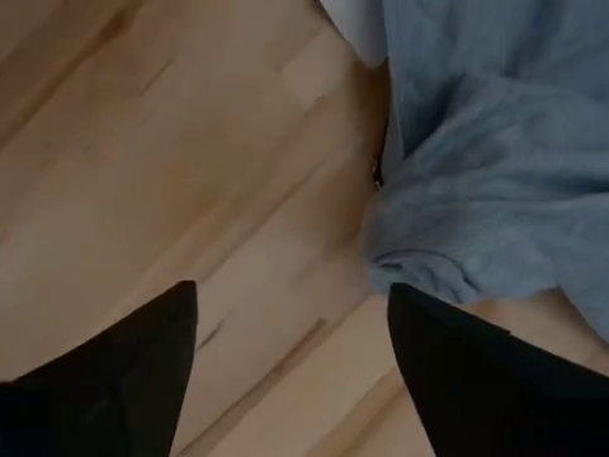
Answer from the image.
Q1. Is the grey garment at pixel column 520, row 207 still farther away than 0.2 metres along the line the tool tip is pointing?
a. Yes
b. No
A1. b.

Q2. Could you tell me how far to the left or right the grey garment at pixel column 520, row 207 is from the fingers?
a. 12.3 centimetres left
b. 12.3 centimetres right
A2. b.

